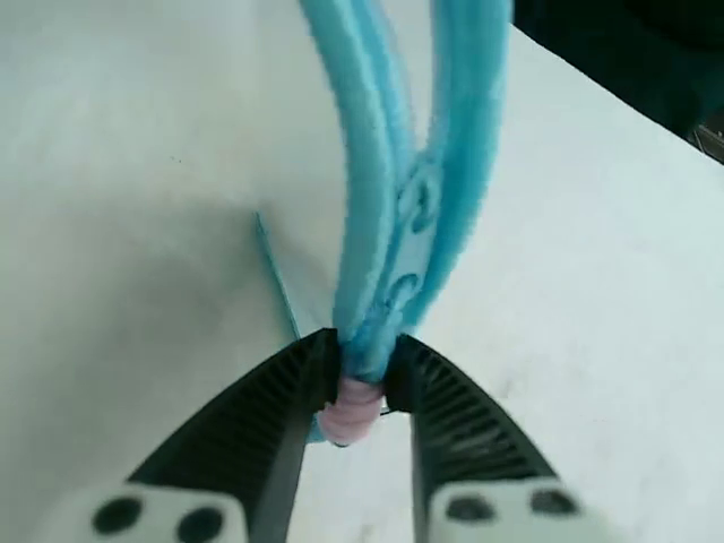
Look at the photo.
i need the depth for the point at <31, 37>
Use cm. Digits only.
=> 31.2
When you look at this picture and think about how far things are from the camera, which would you say is nearer, the point at <610, 276> or the point at <35, 190>?
=> point at <35, 190>
Who's closer to the camera, the point at <717, 315> or the point at <109, 256>?
=> point at <109, 256>
If you stretched a string from the point at <273, 82> straight to the point at <31, 37>, how long would it be? Use cm. Digits only.
=> 14.7
Depth to the point at <531, 274>, please. Use cm. Digits only.
=> 31.8
What's the depth to the point at <273, 82>? Use cm. Digits only.
=> 33.7
Calculate the distance from the point at <109, 256> to the point at <610, 276>. Use cm. Digits only.
=> 29.8
